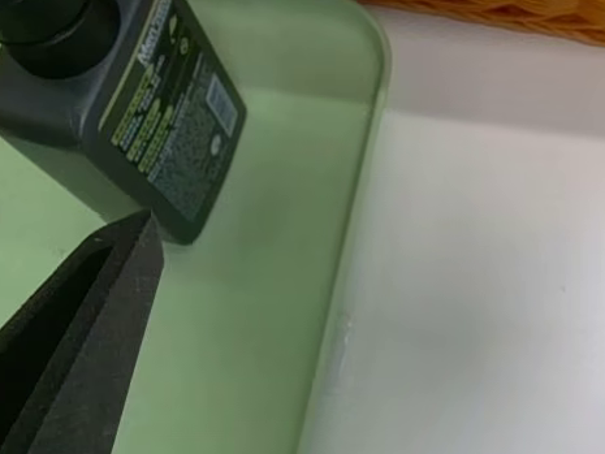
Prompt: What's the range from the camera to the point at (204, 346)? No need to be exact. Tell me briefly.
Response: Relative to the camera, the point at (204, 346) sits at a depth of 32 cm.

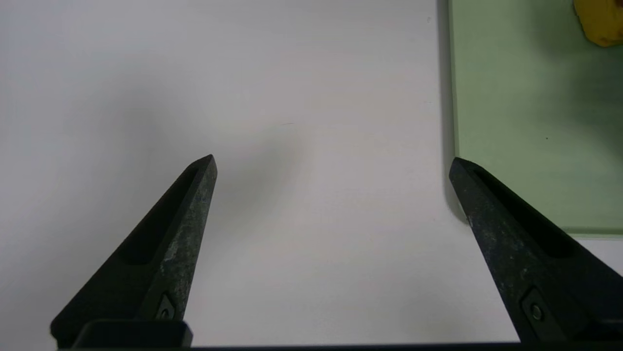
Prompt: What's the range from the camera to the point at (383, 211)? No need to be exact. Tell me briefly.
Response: Relative to the camera, the point at (383, 211) sits at a depth of 27 cm.

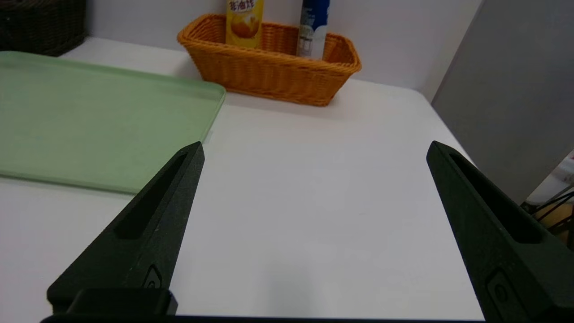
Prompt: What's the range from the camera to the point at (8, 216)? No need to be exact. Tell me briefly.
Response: Relative to the camera, the point at (8, 216) sits at a depth of 25 cm.

